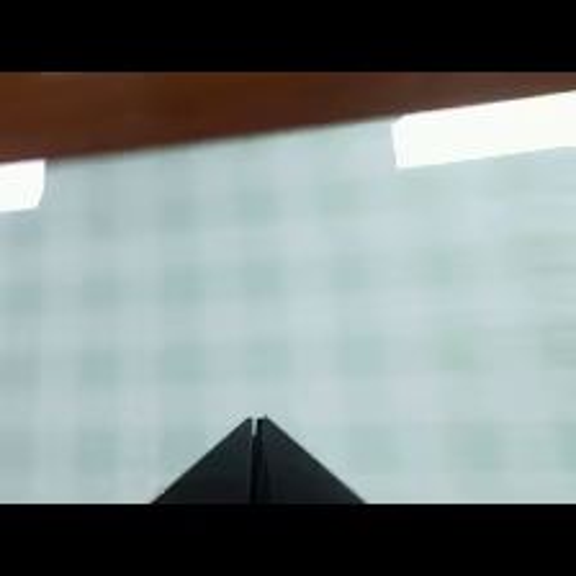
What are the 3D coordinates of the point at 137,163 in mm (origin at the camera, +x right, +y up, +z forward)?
(-114, 160, 599)

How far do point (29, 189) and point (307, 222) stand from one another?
0.970ft

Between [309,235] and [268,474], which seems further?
[309,235]

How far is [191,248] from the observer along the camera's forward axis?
0.56 meters

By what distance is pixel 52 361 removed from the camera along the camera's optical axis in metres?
0.55

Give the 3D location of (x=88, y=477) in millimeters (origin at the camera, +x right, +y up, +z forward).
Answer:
(-139, -136, 510)

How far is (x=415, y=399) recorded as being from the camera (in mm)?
476

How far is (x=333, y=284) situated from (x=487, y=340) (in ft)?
0.44

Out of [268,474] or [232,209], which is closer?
[268,474]

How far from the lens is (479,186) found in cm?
51.4

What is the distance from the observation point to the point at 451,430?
46.2 centimetres

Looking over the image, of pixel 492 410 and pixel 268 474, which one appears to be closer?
pixel 268 474

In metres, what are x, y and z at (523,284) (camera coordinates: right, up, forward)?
(0.224, 0.029, 0.484)

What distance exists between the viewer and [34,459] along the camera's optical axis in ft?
1.72

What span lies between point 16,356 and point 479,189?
1.465ft

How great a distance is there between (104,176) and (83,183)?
23 millimetres

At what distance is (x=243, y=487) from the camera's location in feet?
0.49

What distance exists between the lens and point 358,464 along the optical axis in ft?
1.53

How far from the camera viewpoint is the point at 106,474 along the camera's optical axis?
1.662ft

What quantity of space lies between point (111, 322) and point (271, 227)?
172 mm

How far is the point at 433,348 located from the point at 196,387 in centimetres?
20.2
